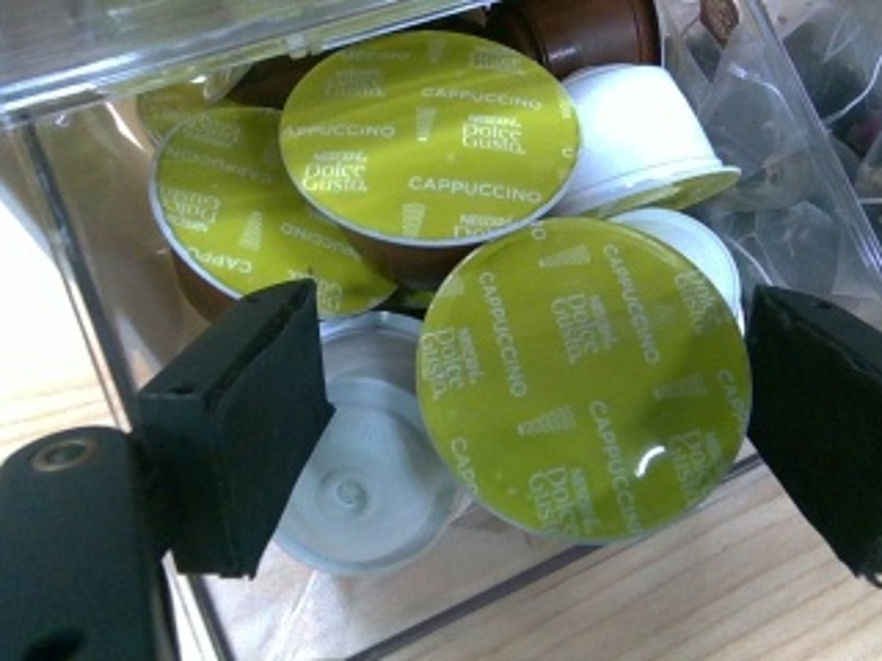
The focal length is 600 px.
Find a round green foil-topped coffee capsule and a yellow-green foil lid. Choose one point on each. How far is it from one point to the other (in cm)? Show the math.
Round green foil-topped coffee capsule: pixel (431, 133), depth ≈ 10.4 cm
Yellow-green foil lid: pixel (585, 364), depth ≈ 9.4 cm
Difference across the image ≈ 4.7 cm
Depth difference = 10.4 - 9.4 = 1.0 cm
Distance = √(difference across the image² + depth difference²) = √(4.7² + 1.0²) = 4.8 cm
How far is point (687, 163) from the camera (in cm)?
11.8
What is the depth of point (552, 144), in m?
0.107
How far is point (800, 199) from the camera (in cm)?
14.4
